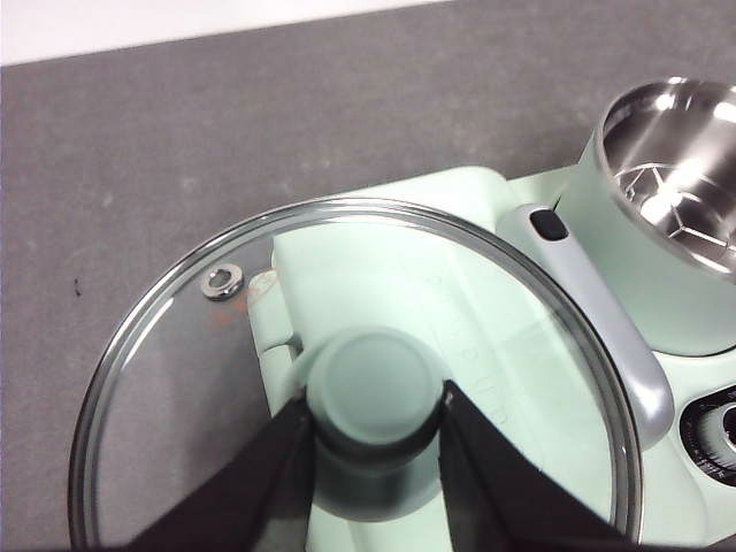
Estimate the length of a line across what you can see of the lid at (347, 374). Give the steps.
True size: about 15.3 cm
Endpoints: (96, 374), (615, 374)
Size in the image = 615 - 96 = 519 px
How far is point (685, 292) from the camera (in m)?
0.281
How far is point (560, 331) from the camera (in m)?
0.171
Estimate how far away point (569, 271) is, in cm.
27.1
